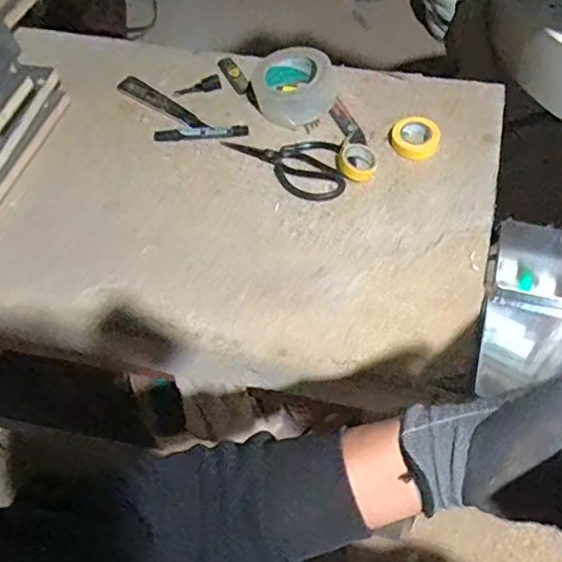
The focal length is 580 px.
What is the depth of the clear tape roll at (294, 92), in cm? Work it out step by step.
Edge pixels: (251, 87), (337, 87)
Real size parallel to the image plane ~ 12.3 cm
Size in the image = 337 - 251 = 86 px
Distance = focal length * real size / size in the image = 580 * 12.3 / 86 = 83.0 cm
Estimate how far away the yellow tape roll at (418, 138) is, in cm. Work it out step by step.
Edge pixels: (389, 138), (440, 138)
Real size parallel to the image plane ~ 7.1 cm
Size in the image = 440 - 389 = 51 px
Distance = focal length * real size / size in the image = 580 * 7.1 / 51 = 80.7 cm
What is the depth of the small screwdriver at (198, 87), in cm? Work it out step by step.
Edge pixels: (173, 93), (221, 81)
Real size parallel to the image plane ~ 7.3 cm
Size in the image = sqrt((221 - 173)**2 + (93 - 81)**2) = 49 px
Distance = focal length * real size / size in the image = 580 * 7.3 / 49 = 86.4 cm
